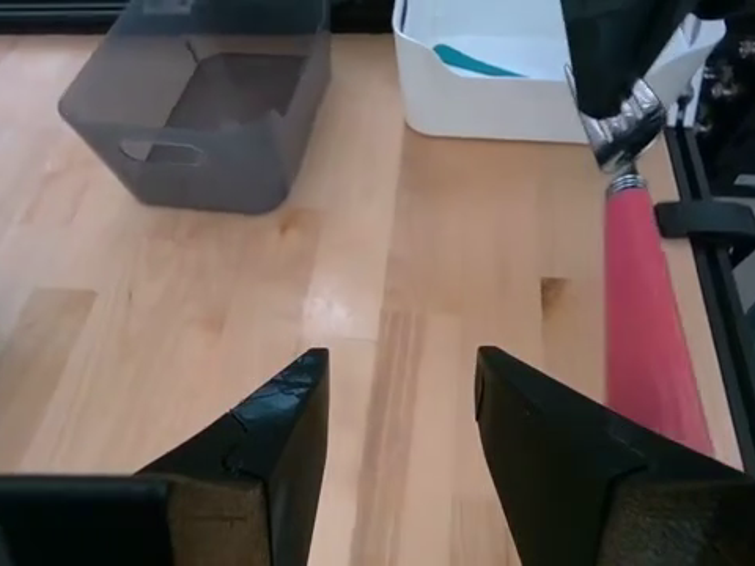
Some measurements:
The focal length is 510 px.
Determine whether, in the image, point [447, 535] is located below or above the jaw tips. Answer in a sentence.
In the image, point [447, 535] is below the jaw tips.
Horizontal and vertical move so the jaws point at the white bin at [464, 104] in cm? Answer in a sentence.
Move the gripper 6.8cm right and 5.5cm up.
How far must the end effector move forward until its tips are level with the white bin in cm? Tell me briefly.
27.4cm.
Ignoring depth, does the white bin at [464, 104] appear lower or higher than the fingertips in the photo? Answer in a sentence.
In the photo, the white bin at [464, 104] appears higher than the fingertips.
